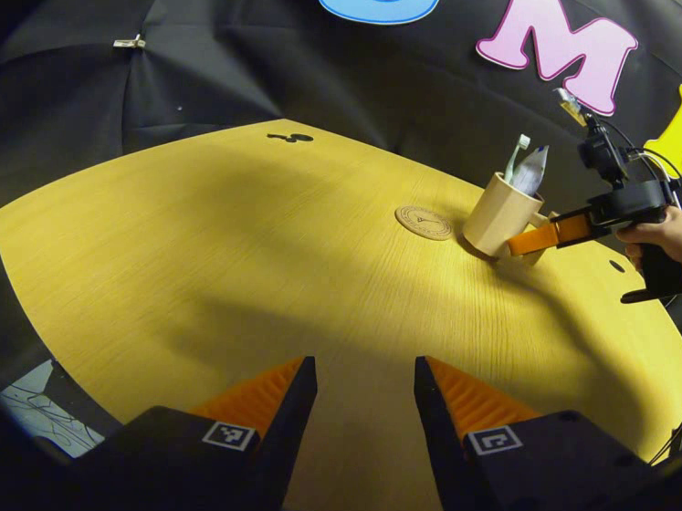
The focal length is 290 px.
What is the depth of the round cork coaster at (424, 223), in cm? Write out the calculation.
True size ≈ 9.5 cm
Edge pixels: (394, 213), (453, 232)
Apparent size = sqrt((453 - 394)^2 + (232 - 213)^2) = 62 px
Depth = focal length * true size / apparent size = 290 * 9.5 / 62 = 44.4 cm
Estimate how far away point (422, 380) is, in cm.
12.9
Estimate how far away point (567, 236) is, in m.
0.29
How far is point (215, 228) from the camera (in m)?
0.27
